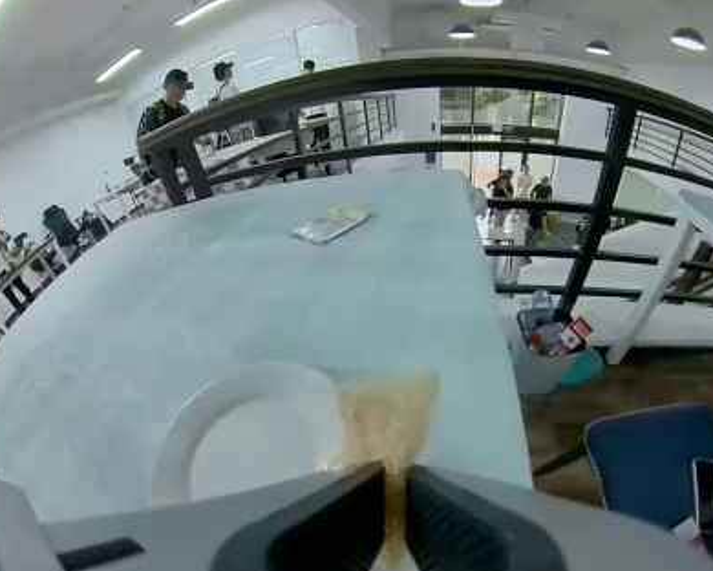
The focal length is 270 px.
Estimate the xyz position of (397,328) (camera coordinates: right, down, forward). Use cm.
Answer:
(3.4, 3.6, 22.8)

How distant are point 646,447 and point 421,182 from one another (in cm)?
69.3

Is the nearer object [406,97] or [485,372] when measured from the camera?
[485,372]

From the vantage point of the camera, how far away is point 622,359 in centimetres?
83.0

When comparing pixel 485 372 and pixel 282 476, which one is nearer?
pixel 282 476

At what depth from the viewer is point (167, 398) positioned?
0.213 meters

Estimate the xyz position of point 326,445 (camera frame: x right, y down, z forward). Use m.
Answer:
(-0.021, 0.098, 0.154)

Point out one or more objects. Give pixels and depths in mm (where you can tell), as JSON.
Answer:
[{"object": "white round plate", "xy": [249, 438], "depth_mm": 168}, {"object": "thin yellow scrub sponge", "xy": [384, 418]}]

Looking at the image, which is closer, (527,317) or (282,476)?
(282,476)

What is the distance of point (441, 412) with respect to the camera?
15.9 cm

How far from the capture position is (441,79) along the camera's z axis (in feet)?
2.058

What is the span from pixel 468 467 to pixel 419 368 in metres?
0.079

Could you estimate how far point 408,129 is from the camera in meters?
6.329

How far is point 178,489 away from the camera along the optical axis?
14.2cm

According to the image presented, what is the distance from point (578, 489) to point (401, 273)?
97.0 cm

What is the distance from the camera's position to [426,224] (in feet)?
1.242

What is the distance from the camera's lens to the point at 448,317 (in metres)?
0.227

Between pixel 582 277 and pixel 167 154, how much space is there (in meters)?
1.626
